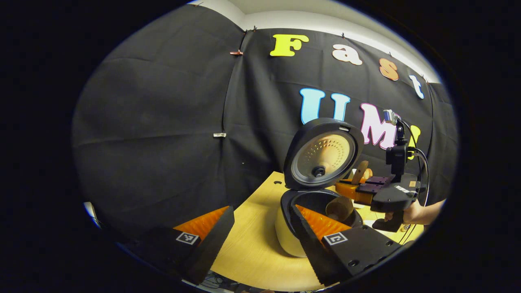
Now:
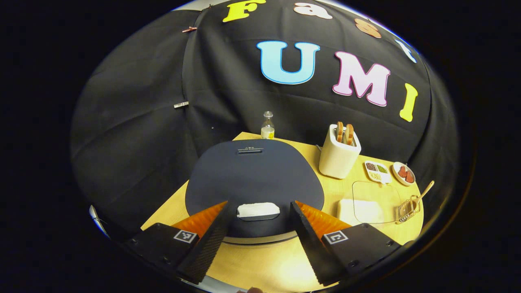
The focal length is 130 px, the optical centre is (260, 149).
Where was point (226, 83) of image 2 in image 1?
[267, 124]
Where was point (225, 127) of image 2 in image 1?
[255, 165]
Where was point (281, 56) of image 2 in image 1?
[319, 106]
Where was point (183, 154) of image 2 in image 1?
[210, 182]
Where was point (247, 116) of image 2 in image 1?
[281, 158]
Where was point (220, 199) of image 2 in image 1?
hidden
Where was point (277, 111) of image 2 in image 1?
hidden
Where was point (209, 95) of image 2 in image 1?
[248, 131]
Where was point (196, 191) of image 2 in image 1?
hidden
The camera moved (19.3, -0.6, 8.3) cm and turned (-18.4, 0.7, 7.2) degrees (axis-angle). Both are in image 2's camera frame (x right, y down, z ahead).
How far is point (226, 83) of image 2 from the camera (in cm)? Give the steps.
Match in image 1: (267, 124)
Lens distortion: too large to triangulate
Depth ~ 64.0 cm
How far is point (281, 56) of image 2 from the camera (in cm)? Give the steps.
Match in image 1: (319, 106)
Lens distortion: too large to triangulate
Depth ~ 49.2 cm
